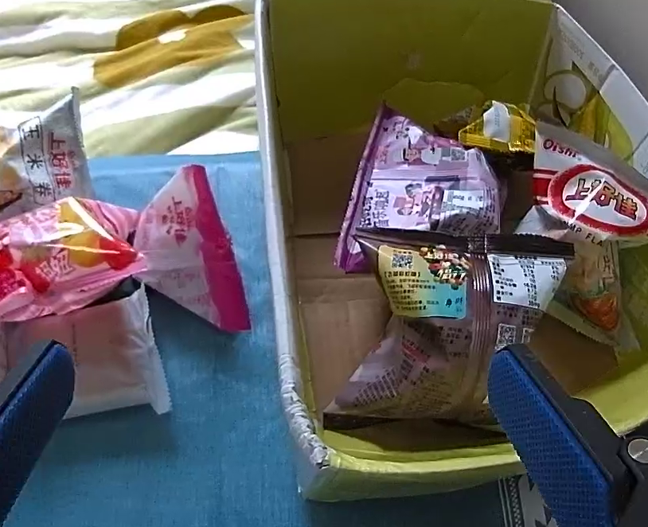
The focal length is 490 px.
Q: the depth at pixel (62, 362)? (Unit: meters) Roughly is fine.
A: 0.10
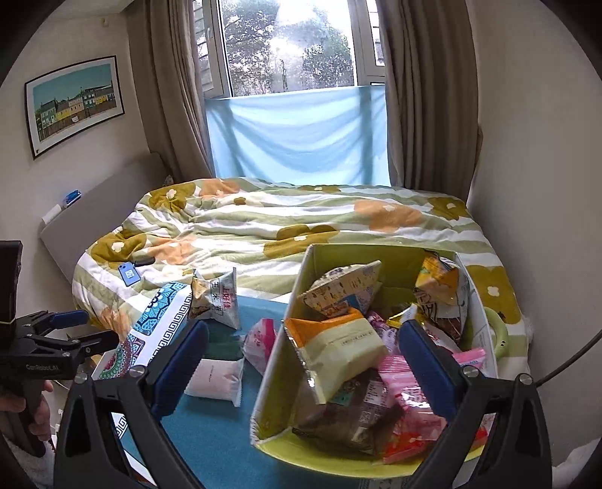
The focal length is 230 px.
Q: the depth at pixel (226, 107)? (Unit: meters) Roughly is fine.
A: 1.23
